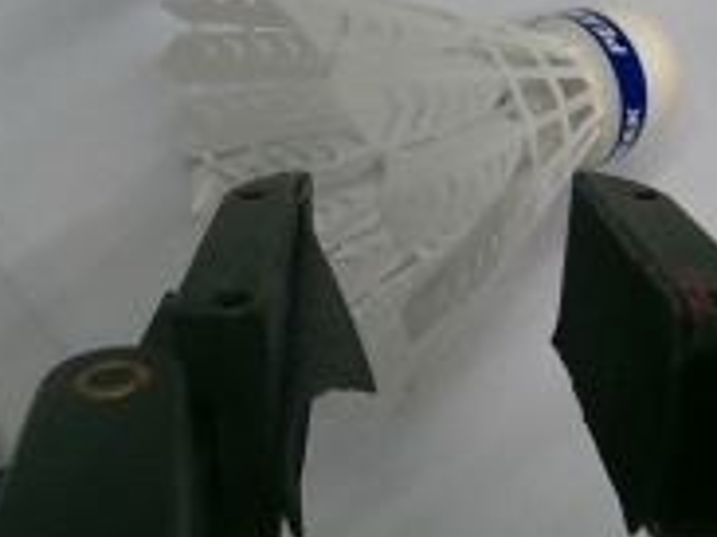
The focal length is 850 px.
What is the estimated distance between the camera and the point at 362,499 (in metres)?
0.14

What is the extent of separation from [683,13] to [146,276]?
112 mm

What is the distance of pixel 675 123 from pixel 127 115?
10.0 cm

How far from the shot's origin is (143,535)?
0.203 ft

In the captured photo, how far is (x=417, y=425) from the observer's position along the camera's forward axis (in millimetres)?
145

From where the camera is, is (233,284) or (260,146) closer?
(233,284)

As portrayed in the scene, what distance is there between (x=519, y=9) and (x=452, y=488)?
8.7cm

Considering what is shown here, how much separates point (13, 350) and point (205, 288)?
65 millimetres

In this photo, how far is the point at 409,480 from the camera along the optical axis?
14.3cm

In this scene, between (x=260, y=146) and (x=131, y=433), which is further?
(x=260, y=146)

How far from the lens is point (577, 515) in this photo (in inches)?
5.79

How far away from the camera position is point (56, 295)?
139 mm

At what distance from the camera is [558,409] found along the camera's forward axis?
0.15 meters

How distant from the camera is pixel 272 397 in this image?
8.3 cm

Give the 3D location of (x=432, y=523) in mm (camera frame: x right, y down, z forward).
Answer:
(13, 43, 143)

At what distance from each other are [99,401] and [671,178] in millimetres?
119

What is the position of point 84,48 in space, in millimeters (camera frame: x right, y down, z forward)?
(-45, -36, 145)

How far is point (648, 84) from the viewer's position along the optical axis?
13.1cm

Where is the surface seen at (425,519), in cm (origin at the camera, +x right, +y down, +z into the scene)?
(1.1, 4.3, 14.3)

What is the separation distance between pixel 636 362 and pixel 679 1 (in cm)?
10.3
